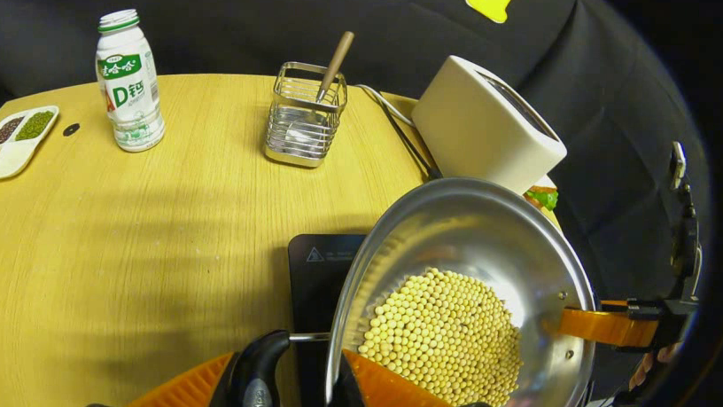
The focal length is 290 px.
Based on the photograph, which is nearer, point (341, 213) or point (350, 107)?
point (341, 213)

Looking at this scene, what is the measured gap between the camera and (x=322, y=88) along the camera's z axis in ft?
1.036

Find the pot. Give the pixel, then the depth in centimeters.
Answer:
(473,257), 25.9 centimeters

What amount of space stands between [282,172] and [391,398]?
0.945 feet

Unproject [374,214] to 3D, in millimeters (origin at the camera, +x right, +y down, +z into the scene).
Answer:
(15, 14, 332)

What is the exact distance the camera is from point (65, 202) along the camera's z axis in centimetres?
18.3

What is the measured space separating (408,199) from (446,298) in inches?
4.75

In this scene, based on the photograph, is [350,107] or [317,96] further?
[350,107]

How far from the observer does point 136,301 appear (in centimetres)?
17.0

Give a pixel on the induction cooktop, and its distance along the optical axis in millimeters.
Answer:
[316, 276], 198 millimeters

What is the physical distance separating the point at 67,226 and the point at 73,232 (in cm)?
1.4

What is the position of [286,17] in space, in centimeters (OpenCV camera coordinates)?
(-11.0, -41.6, 42.9)

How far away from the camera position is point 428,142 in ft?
1.474

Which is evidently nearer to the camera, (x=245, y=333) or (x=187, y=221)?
(x=245, y=333)

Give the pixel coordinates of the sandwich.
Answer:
(541, 197)

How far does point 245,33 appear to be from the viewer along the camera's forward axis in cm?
43.1

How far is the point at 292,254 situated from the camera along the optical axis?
0.665 feet

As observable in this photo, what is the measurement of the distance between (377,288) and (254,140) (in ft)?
0.859

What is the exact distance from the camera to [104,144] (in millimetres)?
248

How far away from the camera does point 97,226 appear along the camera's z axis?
0.624ft
